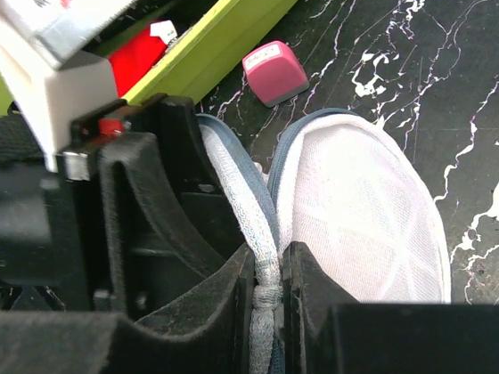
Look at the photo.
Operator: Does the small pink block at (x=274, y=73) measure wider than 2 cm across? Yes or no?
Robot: Yes.
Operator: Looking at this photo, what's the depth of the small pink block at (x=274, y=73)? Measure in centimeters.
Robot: 30.4
